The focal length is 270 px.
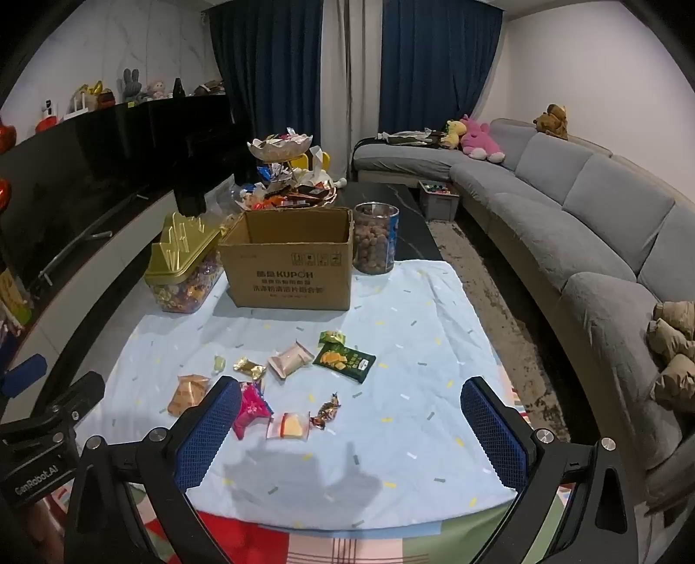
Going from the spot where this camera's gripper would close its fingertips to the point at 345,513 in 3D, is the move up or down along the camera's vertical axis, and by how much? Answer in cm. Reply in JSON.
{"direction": "down", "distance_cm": 21.7}

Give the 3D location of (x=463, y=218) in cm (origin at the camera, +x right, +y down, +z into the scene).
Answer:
(82.7, -58.9, 179.6)

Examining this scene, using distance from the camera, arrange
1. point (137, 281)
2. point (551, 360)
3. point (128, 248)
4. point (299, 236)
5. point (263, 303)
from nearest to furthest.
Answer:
point (263, 303) → point (299, 236) → point (551, 360) → point (128, 248) → point (137, 281)

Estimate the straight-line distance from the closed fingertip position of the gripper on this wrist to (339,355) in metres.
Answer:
0.295

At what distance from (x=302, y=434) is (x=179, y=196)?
1909 mm

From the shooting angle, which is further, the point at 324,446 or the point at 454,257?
the point at 454,257

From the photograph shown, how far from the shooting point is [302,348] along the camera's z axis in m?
0.414

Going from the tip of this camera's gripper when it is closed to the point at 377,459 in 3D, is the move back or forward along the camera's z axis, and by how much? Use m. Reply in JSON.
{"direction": "forward", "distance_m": 0.169}

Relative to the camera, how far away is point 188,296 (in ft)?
1.594

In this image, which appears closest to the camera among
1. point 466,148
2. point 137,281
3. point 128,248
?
point 128,248

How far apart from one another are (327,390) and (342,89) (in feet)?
8.910

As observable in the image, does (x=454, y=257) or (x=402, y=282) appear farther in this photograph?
(x=454, y=257)

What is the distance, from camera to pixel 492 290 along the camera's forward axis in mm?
1200

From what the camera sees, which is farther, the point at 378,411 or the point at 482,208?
the point at 482,208

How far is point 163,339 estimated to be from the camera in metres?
0.442

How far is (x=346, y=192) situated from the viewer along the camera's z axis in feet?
3.448

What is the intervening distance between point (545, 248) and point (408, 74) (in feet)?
7.598

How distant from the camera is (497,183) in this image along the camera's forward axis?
131.5cm

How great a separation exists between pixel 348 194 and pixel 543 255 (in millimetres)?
804

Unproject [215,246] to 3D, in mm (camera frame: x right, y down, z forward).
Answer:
(-322, -124, 569)

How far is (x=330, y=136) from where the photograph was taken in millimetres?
2327

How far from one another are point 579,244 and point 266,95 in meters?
2.815

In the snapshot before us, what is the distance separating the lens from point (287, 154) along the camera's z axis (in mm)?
665

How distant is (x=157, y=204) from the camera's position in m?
1.302

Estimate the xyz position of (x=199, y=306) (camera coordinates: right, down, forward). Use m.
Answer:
(-0.328, 0.017, 0.513)

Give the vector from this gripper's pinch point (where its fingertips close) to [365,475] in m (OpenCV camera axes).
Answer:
(0.016, 0.184, 0.152)

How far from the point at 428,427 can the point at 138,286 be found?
1683 mm
